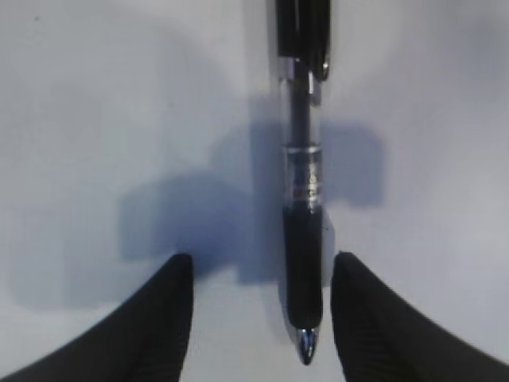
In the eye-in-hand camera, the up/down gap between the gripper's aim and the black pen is 7.5 cm up.
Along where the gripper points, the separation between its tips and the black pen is 0.5 cm.
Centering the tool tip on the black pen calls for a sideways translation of 1.0 cm to the right.
